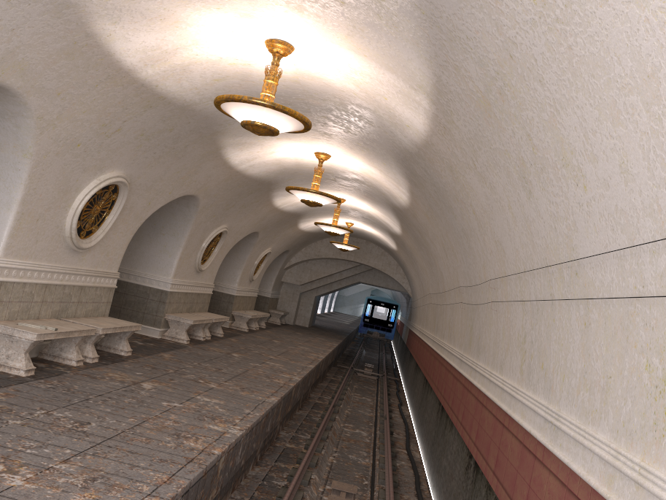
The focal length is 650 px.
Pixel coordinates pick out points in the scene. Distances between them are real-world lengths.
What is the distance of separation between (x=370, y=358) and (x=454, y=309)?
886 inches

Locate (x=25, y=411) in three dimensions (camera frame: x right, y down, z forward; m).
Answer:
(-2.81, 1.47, 5.96)

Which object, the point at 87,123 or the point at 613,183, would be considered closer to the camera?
the point at 613,183

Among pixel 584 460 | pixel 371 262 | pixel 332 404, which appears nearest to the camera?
pixel 584 460

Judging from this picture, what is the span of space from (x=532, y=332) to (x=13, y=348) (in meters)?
5.68

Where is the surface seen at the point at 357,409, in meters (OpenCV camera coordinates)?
(0.65, 4.15, 16.81)

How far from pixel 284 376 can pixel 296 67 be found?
634 centimetres

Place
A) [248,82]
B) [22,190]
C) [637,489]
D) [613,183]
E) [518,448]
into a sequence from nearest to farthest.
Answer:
[637,489]
[613,183]
[518,448]
[22,190]
[248,82]

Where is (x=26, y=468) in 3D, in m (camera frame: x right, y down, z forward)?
(-2.15, 1.53, 4.57)

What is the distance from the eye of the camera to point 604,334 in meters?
3.51

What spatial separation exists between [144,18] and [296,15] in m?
1.43

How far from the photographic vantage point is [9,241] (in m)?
7.43

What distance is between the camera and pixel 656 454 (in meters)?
2.74

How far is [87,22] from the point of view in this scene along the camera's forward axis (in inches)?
228

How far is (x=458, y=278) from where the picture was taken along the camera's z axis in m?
9.87

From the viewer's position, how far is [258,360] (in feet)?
43.1

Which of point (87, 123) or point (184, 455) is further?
point (87, 123)

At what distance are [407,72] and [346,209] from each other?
40.1 feet

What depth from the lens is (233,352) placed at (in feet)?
44.5

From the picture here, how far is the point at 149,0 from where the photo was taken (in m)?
5.70

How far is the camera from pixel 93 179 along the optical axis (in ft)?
28.0

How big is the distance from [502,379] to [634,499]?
3.28m
